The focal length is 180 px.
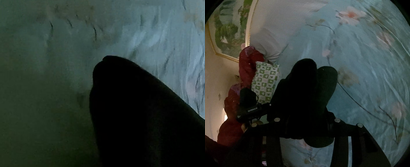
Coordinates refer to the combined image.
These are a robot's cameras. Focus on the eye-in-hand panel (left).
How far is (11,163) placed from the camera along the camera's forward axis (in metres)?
0.146

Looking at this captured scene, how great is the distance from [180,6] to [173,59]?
0.437 feet

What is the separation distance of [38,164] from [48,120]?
4.6cm

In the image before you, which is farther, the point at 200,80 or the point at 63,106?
the point at 200,80

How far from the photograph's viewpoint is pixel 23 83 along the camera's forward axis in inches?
7.17

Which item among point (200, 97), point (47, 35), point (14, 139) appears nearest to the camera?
point (14, 139)

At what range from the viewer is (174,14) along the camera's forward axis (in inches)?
12.38

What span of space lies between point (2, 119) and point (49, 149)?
0.059 metres

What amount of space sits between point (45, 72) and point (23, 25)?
74 mm

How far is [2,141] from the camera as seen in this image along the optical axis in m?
0.151

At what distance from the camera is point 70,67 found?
8.30 inches

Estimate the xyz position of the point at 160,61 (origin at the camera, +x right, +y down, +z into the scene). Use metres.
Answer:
(0.089, -0.038, 0.274)

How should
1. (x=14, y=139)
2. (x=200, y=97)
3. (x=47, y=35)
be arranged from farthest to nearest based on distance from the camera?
1. (x=200, y=97)
2. (x=47, y=35)
3. (x=14, y=139)

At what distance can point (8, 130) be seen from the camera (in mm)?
158

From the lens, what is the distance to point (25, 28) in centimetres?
20.6

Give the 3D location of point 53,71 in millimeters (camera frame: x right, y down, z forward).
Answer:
(-56, -15, 201)

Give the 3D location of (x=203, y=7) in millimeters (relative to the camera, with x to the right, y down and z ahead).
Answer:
(228, -200, 361)

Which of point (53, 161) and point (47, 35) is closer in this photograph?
point (53, 161)

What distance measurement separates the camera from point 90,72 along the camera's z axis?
0.219 meters

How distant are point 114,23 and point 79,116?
0.490 feet

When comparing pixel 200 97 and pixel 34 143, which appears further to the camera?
pixel 200 97

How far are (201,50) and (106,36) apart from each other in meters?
0.216

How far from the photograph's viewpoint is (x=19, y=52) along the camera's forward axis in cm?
19.2
